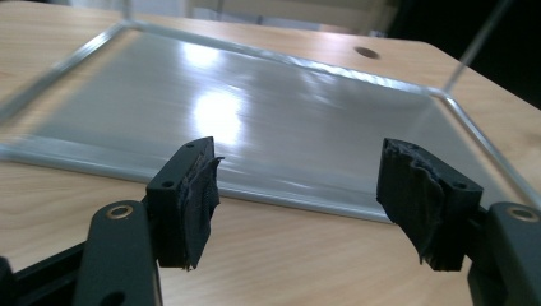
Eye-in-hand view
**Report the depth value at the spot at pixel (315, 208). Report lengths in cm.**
21.0cm.

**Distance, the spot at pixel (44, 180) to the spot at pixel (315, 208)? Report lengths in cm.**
18.7cm.

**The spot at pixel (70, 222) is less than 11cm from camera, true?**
No.

